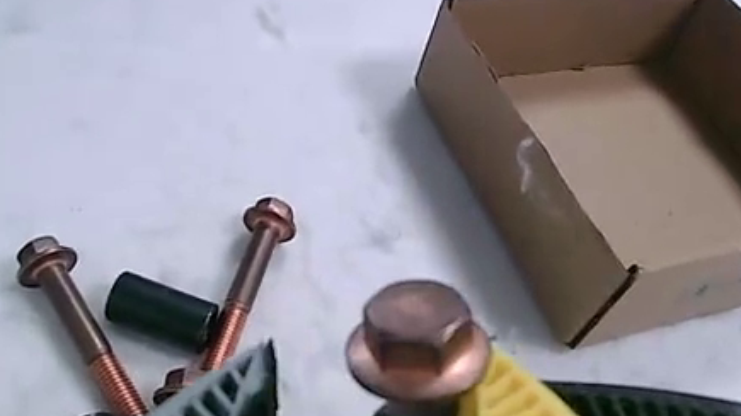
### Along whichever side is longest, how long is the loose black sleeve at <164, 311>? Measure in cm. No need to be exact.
4

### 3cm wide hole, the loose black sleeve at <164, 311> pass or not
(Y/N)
Y.

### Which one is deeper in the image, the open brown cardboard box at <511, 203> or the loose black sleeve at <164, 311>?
open brown cardboard box

